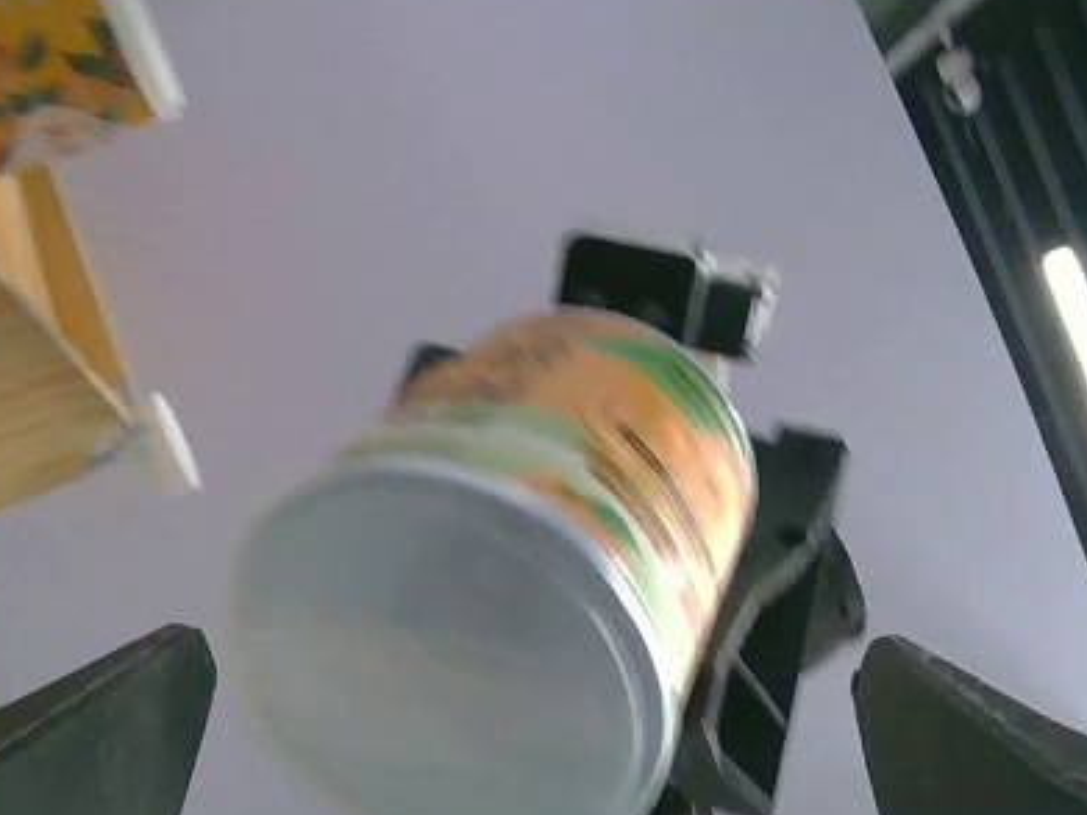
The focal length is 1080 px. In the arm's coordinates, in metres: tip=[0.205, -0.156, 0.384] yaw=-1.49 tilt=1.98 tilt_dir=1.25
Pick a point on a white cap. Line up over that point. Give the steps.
White cap: pixel (448, 655)
Where the gripper would land: (519, 644)
Gap right in the picture ≈ -0.007 m
Gap up in the picture ≈ 0.019 m
Picture right, in the arm's axes = (cos(yaw), sin(yaw)) = (cos(-1.49), sin(-1.49)) = (0.081, -0.997)
Picture up, in the arm's axes = (-sin(yaw), cos(yaw)) = (0.997, 0.081)
Move = gap right × picture right + gap up × picture up = -0.007 × (0.081, -0.997) + 0.019 × (0.997, 0.081) = (0.018, 0.009) m
Goal = tip + move = (0.205, -0.156) + (0.018, 0.009) = (0.223, -0.147) m
Distance to move = √(0.018² + 0.009²) = 0.02012 m
Already lined up (within 0.02 m)? 0.02012 ≥ 0.02, so no
